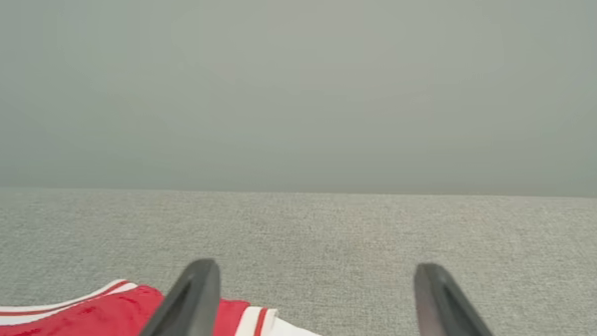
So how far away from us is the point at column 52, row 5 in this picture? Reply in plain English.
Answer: Approximately 565 mm.
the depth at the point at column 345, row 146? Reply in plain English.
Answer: About 593 mm.
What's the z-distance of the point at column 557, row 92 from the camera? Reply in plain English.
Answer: Somewhere near 535 mm.
